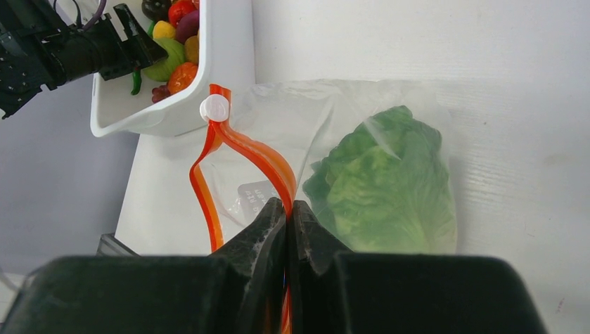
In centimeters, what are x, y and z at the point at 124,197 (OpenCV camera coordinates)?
(-44.1, 8.0, 77.4)

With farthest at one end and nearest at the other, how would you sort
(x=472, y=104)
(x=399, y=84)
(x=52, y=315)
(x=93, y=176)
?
(x=93, y=176)
(x=399, y=84)
(x=472, y=104)
(x=52, y=315)

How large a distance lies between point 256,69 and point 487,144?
1.259ft

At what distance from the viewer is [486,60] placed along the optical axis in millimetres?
352

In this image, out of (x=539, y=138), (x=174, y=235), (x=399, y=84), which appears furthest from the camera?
(x=174, y=235)

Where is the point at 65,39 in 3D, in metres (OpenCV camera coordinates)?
(-0.323, -0.179, 0.419)

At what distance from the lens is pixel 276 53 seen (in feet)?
1.733

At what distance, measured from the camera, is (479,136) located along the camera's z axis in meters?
0.346

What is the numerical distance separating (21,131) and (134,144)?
0.722ft

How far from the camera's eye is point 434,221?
0.341 meters

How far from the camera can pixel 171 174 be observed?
2.115ft

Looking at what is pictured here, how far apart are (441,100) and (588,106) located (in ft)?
0.438

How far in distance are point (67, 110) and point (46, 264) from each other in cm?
36.1

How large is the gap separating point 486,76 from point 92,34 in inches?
21.95

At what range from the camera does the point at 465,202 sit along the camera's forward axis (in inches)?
13.55

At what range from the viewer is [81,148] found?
2.218 feet

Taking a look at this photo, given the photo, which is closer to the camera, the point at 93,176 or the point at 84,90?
the point at 84,90

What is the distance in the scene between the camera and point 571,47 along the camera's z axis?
0.312m

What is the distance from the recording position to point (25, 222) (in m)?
0.636

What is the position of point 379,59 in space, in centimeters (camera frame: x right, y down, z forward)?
(11.8, -15.1, 42.4)

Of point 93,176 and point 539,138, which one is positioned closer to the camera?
point 539,138

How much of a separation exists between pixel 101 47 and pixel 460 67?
513mm

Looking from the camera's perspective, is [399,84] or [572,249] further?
[399,84]
